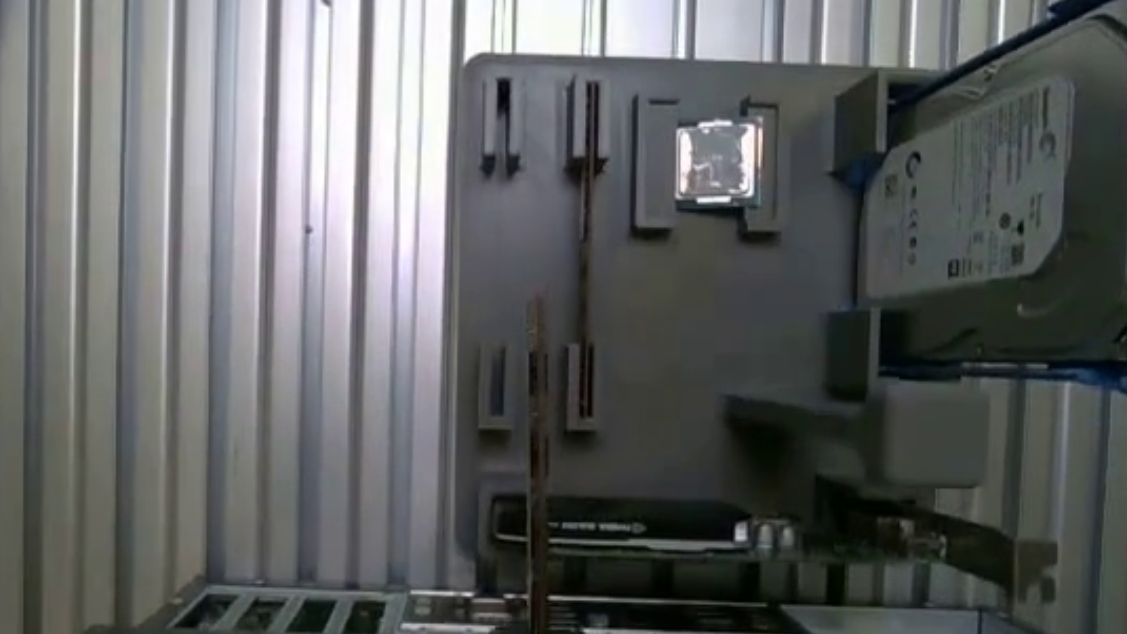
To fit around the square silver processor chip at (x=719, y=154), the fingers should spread 1.3 in.
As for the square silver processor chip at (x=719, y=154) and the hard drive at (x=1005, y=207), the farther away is the square silver processor chip.
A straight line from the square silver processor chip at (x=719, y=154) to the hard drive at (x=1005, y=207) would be 4.5 in long.
